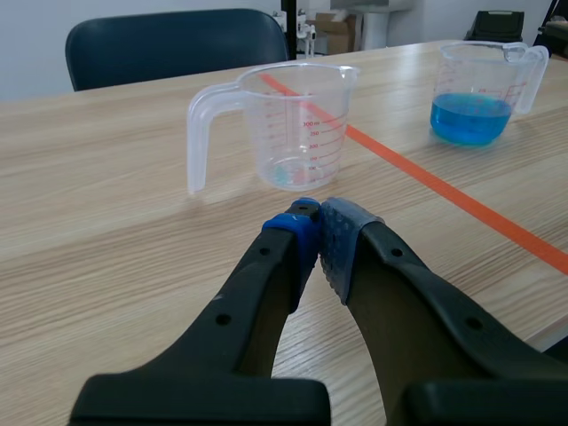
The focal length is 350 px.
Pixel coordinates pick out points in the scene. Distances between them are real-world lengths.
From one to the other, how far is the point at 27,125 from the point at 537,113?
2.098 ft

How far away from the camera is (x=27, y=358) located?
0.582 ft

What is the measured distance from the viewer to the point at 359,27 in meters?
2.213

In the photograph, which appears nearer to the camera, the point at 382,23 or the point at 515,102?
the point at 515,102

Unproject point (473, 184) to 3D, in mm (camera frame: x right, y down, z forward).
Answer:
(164, -31, 306)

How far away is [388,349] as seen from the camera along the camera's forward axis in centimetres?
10.0

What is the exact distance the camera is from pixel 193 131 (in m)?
0.266

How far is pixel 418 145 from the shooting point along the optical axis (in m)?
0.367

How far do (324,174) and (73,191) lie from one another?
221 millimetres

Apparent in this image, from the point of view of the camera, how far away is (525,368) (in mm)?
62

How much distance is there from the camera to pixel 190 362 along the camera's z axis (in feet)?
0.215

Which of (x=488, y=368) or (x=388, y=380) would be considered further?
(x=388, y=380)

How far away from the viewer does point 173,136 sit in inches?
15.58

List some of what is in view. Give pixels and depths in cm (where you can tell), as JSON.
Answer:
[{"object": "blue-liquid beaker", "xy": [484, 89]}, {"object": "dark chair", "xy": [177, 44], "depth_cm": 66.5}]

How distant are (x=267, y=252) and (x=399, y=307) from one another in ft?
0.131

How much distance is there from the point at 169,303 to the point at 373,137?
0.923ft

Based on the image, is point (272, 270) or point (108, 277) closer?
point (272, 270)

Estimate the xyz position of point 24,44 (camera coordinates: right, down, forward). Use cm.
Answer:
(-107.3, -71.4, 141.3)
